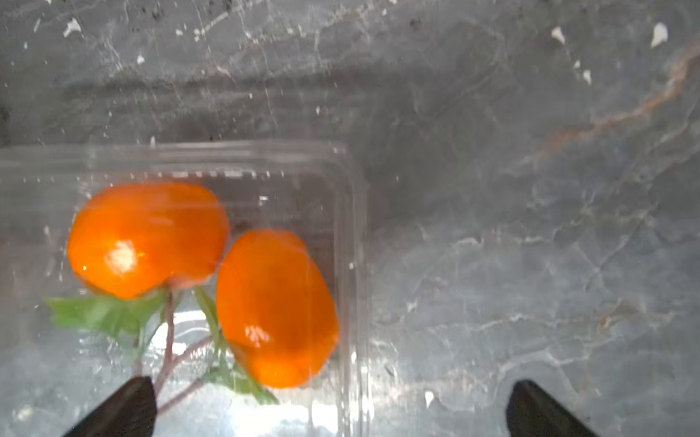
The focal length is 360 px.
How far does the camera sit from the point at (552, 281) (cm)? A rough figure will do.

19

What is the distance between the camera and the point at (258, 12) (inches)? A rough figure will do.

7

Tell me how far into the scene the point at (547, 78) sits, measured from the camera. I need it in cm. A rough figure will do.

19

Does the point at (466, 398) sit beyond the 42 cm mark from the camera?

No

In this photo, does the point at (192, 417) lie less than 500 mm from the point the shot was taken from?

Yes

